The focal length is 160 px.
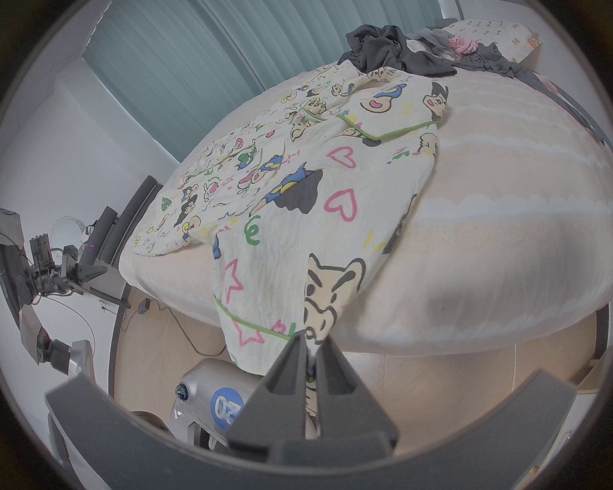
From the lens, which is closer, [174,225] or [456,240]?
[456,240]

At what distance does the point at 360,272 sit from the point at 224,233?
0.336ft

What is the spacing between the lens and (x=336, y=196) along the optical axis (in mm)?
94

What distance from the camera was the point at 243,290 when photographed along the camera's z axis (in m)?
0.093

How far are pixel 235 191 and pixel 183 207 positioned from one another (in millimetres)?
151

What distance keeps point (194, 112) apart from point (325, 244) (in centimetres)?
226.1

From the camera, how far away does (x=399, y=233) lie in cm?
7.8

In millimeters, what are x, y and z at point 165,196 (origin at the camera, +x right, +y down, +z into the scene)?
(-362, -124, 335)

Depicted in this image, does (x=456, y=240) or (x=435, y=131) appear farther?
(x=435, y=131)

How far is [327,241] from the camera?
0.084 metres

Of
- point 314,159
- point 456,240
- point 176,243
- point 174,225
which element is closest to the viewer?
point 456,240

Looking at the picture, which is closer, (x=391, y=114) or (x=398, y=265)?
(x=398, y=265)

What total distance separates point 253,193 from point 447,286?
171mm

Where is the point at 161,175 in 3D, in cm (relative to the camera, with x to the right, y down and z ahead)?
(-194.8, -93.0, 167.0)

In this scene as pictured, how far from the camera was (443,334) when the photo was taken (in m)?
0.065

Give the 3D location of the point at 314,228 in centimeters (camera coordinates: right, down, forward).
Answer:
(0.5, -0.9, 9.2)

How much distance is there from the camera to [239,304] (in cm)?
9.1

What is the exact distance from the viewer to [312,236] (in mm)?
91

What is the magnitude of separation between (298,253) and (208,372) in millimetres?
418

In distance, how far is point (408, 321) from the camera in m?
0.070

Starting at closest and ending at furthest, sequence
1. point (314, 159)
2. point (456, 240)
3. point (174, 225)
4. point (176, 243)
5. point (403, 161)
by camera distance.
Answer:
point (456, 240)
point (403, 161)
point (314, 159)
point (176, 243)
point (174, 225)

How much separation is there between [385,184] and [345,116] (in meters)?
0.087

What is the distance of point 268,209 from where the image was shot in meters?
0.117
